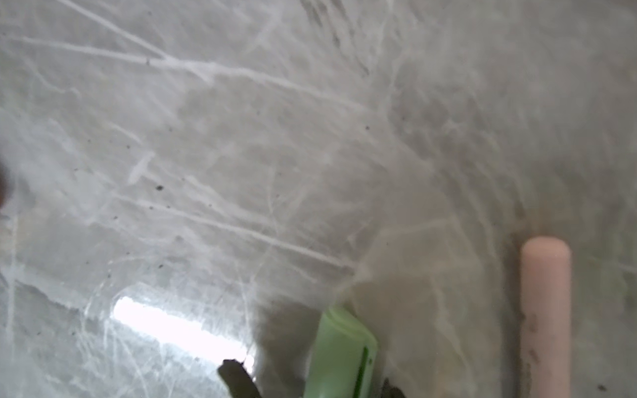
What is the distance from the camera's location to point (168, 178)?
3.64 inches

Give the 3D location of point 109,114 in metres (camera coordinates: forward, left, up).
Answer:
(0.092, 0.057, 0.021)

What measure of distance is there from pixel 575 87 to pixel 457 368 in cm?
7.5

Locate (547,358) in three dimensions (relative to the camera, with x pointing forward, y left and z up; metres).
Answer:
(0.082, -0.058, -0.038)

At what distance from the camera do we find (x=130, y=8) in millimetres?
88

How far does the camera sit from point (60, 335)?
10.1 centimetres

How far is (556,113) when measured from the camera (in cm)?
8.4

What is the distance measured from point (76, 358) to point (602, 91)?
162 mm

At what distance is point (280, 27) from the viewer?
0.086 metres

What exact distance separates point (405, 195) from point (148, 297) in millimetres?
79

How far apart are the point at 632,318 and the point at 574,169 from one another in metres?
0.041

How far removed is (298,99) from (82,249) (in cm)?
7.5

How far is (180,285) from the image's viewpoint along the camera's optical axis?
96mm

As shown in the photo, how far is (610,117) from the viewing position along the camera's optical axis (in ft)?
0.272

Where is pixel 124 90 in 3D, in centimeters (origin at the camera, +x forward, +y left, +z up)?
(9.1, 5.2, 2.7)

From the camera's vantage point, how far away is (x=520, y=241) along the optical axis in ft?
0.287

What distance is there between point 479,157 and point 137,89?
9.1 cm

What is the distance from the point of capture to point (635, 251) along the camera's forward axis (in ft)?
0.281
